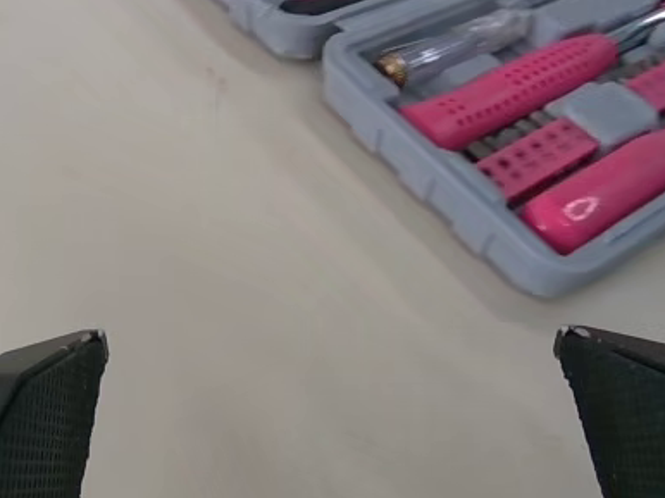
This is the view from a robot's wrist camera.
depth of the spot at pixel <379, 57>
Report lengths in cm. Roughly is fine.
24 cm
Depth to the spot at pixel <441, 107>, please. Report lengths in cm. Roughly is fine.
22 cm
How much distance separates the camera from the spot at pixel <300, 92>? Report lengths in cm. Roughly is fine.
24 cm
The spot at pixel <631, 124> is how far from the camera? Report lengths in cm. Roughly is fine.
23 cm
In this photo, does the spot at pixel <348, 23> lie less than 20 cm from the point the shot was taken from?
no
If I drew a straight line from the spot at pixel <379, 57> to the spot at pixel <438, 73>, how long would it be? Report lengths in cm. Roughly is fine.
2 cm
